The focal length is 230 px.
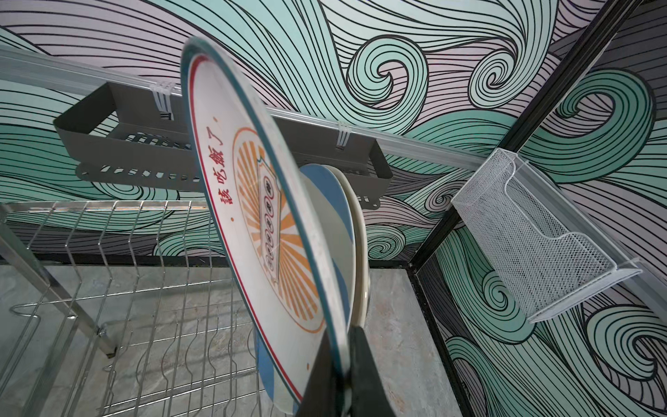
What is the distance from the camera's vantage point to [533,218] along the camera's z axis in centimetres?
45.0

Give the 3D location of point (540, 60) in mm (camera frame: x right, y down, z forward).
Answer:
(360, -249, 429)

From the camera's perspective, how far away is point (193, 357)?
44.8 centimetres

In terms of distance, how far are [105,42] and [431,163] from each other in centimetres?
58.7

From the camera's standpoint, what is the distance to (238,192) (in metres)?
0.186

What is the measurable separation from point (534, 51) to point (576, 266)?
0.350m

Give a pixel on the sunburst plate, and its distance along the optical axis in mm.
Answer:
(266, 216), 161 mm

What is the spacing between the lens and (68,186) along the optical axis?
43.5cm

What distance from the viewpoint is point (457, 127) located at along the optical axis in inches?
19.55

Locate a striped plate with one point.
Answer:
(335, 195)

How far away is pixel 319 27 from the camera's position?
0.343 m

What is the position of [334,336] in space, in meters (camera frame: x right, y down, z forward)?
(-0.003, 0.036, 0.068)

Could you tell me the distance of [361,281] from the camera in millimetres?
150

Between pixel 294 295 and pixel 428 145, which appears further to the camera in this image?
pixel 428 145

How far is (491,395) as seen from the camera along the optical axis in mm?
544

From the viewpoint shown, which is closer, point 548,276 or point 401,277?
point 548,276

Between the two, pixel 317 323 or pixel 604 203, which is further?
pixel 604 203

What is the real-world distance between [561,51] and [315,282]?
1.992 ft
